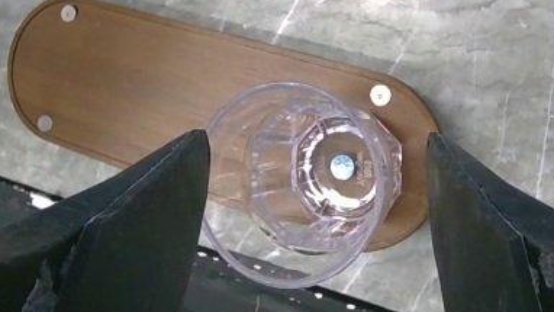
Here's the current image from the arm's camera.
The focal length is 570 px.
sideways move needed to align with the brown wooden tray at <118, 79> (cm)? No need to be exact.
14 cm left
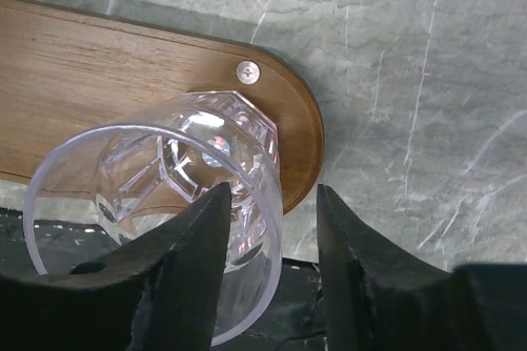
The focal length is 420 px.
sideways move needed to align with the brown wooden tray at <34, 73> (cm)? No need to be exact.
12 cm left
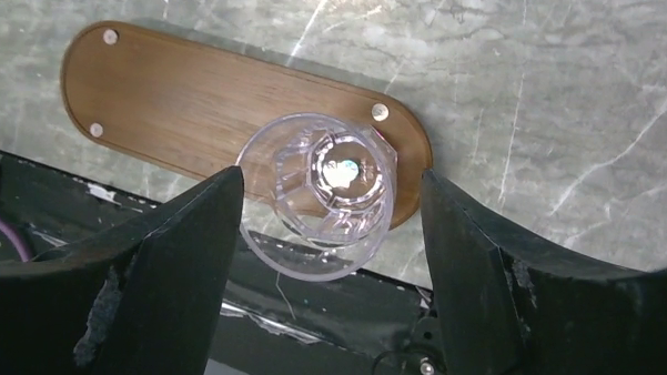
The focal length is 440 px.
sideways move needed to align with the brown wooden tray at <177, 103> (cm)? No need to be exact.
12 cm left
